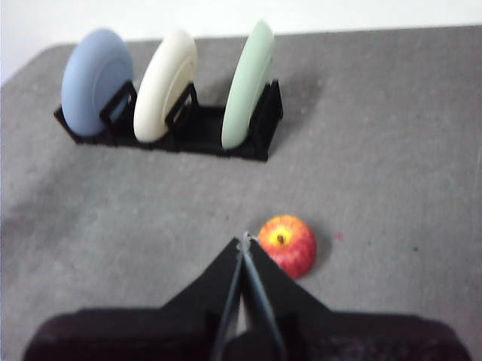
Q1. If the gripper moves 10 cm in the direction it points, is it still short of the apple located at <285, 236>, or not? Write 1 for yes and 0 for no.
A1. 1

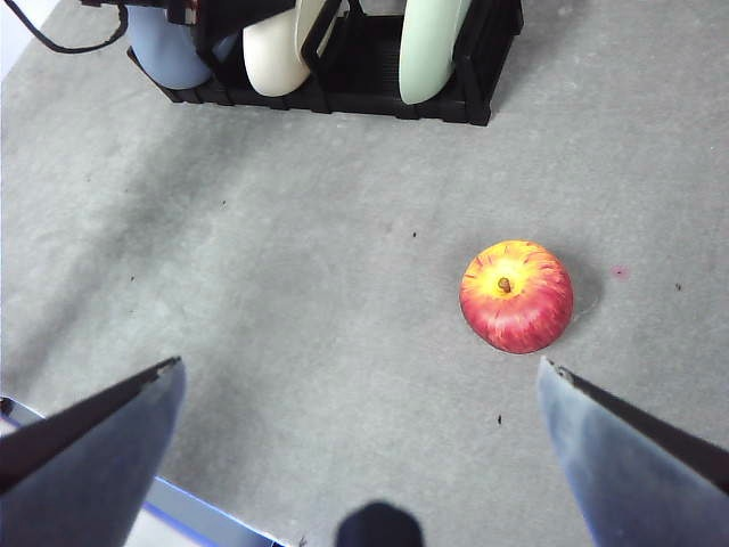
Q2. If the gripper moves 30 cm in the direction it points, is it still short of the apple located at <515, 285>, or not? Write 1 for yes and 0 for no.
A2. 0

